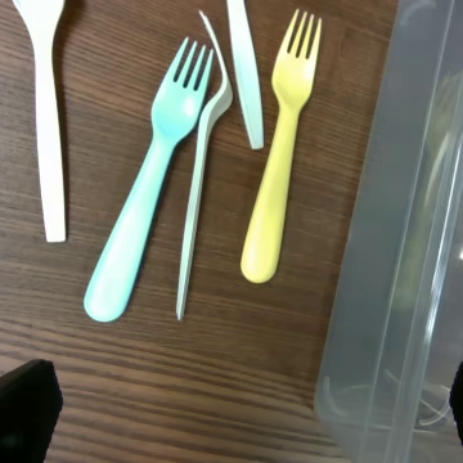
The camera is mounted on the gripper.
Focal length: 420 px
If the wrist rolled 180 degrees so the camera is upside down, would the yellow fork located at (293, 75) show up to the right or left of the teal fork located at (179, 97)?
left
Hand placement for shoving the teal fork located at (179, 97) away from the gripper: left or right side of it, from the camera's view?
right
